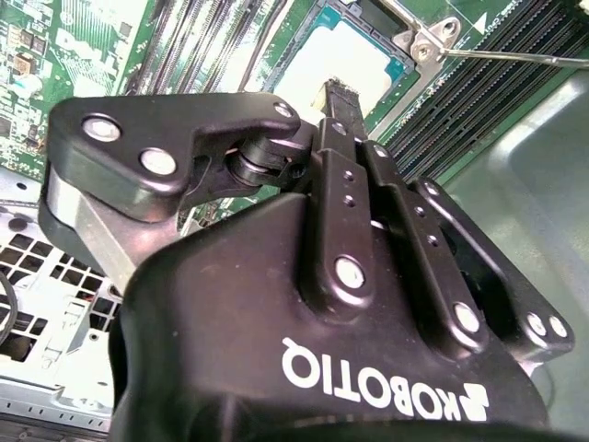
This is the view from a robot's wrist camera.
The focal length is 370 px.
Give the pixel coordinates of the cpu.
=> (346, 52)
